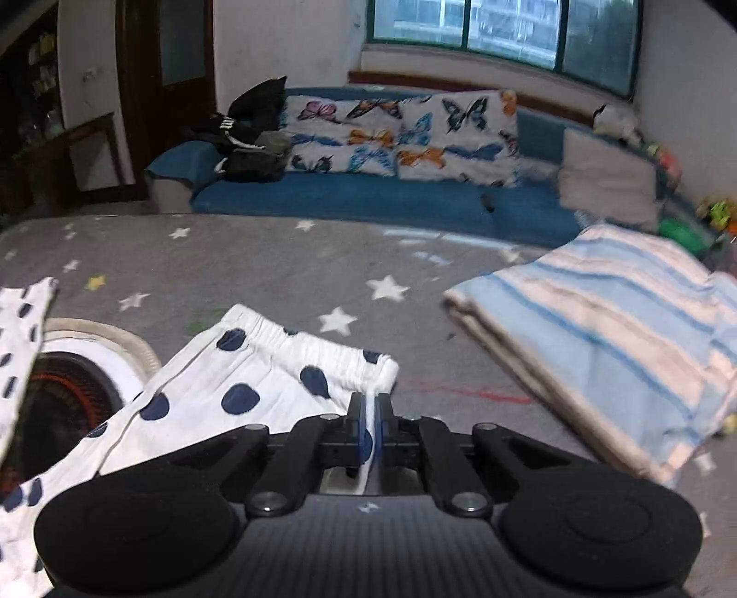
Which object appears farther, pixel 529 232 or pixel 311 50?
pixel 311 50

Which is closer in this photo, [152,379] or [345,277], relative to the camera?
[152,379]

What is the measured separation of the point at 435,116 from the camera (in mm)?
1384

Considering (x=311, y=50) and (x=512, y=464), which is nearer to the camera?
(x=512, y=464)

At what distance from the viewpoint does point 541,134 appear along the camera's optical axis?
138.4 centimetres

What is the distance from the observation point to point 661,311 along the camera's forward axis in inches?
6.19

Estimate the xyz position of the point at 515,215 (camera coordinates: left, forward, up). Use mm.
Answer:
(-566, 1196, 398)

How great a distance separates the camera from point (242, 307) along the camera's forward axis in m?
0.214

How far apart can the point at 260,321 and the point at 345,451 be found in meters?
0.131

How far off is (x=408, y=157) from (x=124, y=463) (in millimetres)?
1568

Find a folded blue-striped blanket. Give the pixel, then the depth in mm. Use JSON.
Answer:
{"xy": [599, 336], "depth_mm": 166}

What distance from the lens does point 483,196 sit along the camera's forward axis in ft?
4.320

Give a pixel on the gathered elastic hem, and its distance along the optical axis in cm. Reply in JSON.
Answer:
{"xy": [313, 350], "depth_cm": 18.7}

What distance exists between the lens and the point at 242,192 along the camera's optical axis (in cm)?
121.1

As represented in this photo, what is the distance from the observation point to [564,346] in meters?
0.174

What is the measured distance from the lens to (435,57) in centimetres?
175.4

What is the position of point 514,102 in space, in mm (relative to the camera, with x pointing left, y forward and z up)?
(-692, 1280, 1025)

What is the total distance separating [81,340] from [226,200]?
1.118m

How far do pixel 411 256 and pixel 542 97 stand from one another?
234.7cm
